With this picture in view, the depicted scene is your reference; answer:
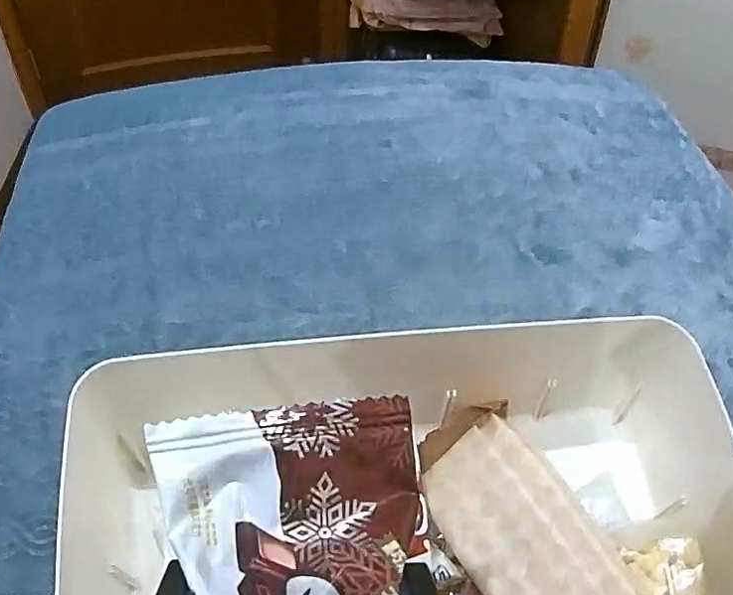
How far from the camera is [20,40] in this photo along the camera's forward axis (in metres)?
1.401

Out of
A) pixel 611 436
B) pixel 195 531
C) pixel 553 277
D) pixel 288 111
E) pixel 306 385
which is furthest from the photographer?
pixel 288 111

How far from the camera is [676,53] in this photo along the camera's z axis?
0.989 meters

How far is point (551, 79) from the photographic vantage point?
2.049 ft

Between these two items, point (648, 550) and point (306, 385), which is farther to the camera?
point (306, 385)

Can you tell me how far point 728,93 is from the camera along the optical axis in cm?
105.4

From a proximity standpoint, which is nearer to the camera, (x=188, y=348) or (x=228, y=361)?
(x=228, y=361)

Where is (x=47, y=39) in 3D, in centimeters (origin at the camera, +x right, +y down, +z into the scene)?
(-83.5, -76.8, 143.4)

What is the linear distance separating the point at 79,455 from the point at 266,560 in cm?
17.8

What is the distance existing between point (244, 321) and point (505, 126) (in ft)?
1.051

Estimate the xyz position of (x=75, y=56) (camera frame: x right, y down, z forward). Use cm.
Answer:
(-77.6, -72.3, 149.8)

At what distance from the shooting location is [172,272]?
0.415 meters

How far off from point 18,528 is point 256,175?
0.320 metres

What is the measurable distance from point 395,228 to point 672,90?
0.924 meters

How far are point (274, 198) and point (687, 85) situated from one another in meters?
0.983

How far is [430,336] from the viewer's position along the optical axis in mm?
289

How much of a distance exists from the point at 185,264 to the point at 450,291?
0.603ft

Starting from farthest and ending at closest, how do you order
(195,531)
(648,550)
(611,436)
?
(611,436) > (648,550) > (195,531)

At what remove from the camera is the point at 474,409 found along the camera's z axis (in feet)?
1.108

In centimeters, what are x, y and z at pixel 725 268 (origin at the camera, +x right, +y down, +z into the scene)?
(30.6, -4.0, 46.0)

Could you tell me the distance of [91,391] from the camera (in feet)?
0.861

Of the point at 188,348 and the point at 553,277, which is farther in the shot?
the point at 553,277

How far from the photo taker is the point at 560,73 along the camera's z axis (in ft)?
2.101
